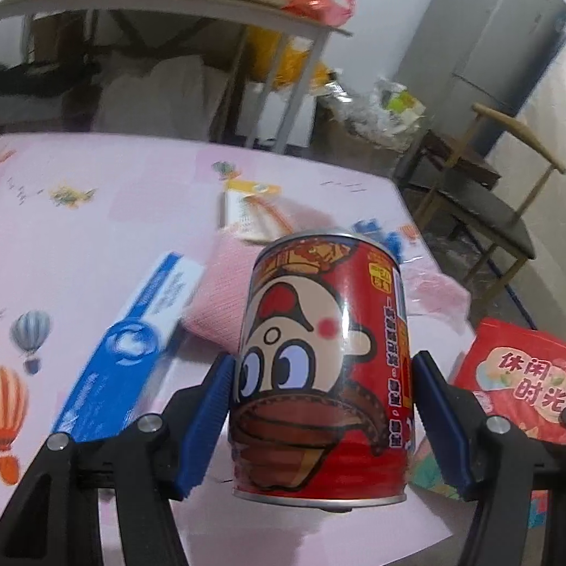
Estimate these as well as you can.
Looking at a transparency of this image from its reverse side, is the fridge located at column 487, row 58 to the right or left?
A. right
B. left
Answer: B.
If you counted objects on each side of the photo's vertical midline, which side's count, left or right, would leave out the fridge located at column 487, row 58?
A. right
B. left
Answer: B.
